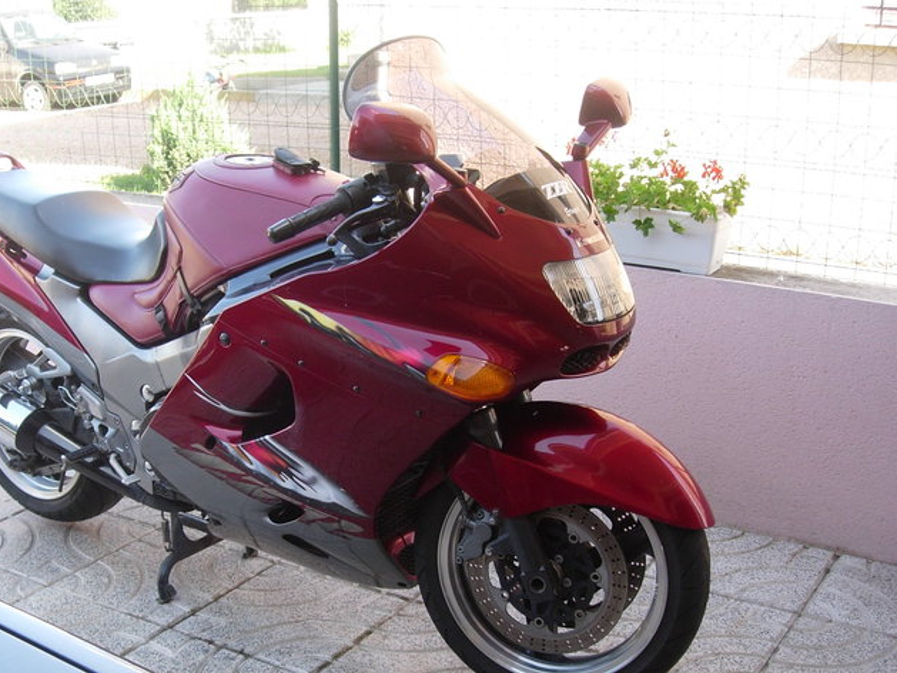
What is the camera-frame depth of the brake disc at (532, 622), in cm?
242.7
